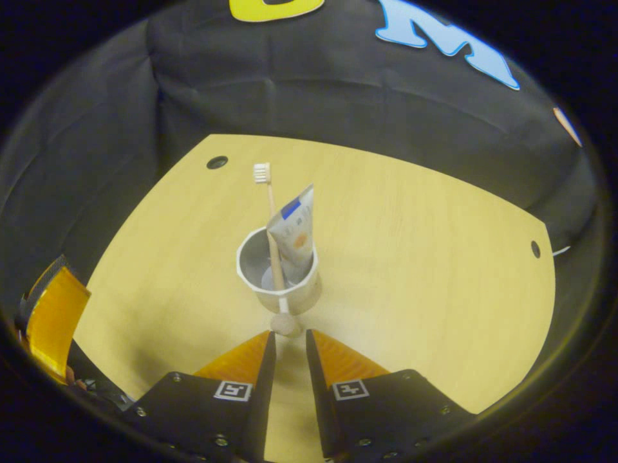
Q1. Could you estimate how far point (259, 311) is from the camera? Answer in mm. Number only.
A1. 255

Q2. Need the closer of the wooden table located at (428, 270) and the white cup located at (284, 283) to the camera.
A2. white cup

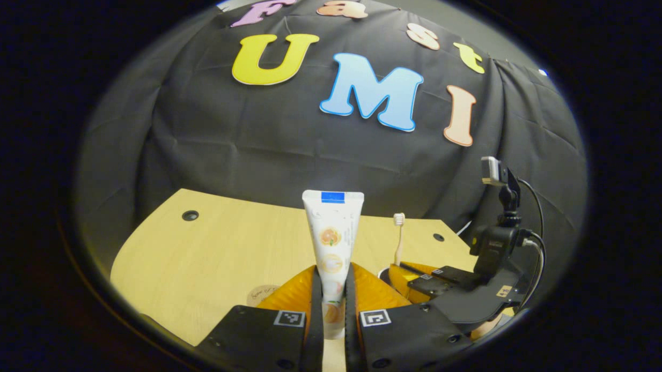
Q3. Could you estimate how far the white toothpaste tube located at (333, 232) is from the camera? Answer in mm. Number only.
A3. 99

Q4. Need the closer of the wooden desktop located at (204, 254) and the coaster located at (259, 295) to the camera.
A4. coaster

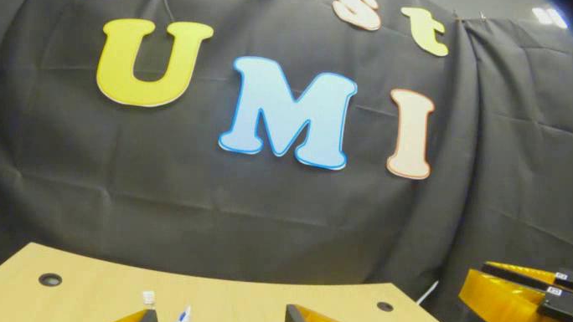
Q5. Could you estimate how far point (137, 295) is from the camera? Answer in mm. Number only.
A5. 495

